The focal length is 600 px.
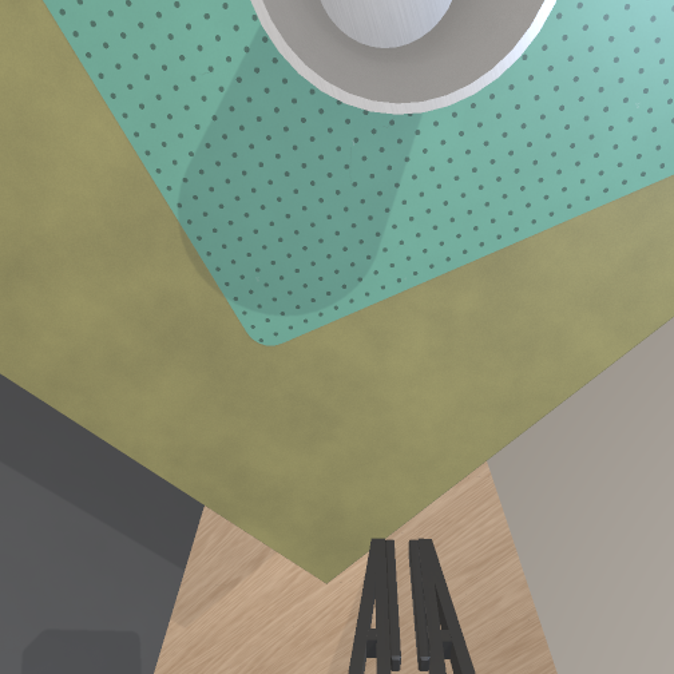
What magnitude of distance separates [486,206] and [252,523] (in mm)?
229

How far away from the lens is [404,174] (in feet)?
0.874

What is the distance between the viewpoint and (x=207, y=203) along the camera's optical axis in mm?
274

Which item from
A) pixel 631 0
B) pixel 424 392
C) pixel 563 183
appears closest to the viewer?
pixel 631 0

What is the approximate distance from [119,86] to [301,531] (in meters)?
0.259

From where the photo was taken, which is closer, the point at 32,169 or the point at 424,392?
the point at 32,169

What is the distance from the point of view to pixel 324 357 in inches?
12.18

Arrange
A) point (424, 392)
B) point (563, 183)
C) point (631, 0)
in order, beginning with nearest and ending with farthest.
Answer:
point (631, 0)
point (563, 183)
point (424, 392)

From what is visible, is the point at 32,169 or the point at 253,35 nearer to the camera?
the point at 253,35

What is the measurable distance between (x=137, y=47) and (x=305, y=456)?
217 mm

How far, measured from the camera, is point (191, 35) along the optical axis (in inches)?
9.58

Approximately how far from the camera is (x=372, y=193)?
27.0cm

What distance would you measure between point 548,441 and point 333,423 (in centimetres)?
51.6

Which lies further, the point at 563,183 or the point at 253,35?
the point at 563,183

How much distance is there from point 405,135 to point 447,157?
0.068 ft

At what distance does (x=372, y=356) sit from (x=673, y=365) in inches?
20.58

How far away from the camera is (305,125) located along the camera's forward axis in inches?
10.15

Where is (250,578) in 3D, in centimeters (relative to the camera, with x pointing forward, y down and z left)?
(140.8, 57.3, 20.4)

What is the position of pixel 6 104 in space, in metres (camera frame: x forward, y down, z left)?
(0.257, -0.098, 0.140)

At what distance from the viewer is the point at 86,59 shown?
248mm

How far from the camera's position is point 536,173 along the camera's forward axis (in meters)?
0.265

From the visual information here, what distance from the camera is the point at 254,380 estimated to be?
12.44 inches

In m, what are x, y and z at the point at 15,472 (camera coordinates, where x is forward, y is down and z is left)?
(0.569, 0.129, 0.304)
